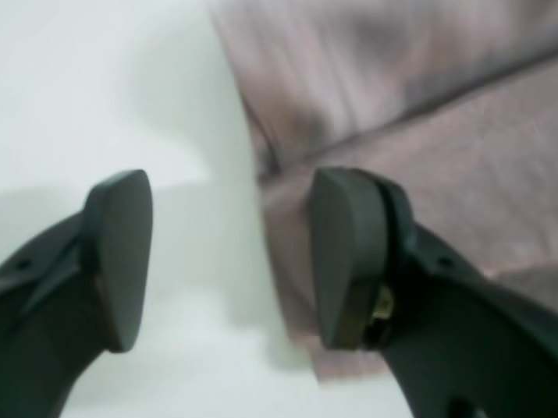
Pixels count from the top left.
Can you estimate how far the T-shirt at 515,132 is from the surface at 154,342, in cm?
It comes to 16.2 cm.
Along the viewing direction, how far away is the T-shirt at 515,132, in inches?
I'd say 5.7 in.
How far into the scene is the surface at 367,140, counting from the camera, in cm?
That's 15.3 cm.
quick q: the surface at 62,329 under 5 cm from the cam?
No.
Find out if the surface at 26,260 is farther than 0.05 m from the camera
Yes.
